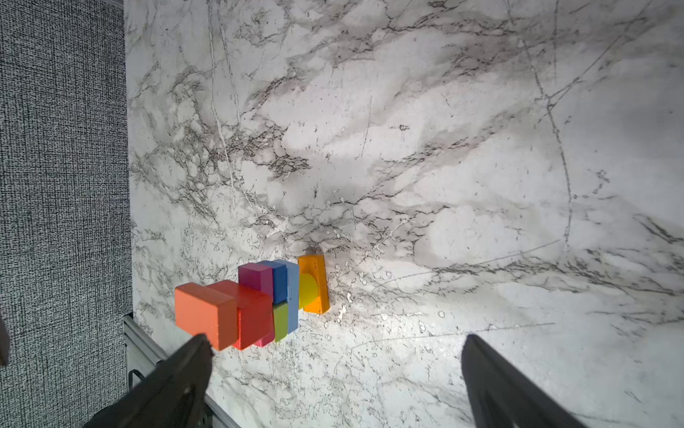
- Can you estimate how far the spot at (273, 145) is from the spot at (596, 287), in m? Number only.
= 0.316
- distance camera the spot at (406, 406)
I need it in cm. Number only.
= 25.1
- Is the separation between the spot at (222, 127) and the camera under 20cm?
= No
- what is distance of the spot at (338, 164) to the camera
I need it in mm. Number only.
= 269
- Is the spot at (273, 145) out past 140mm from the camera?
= Yes
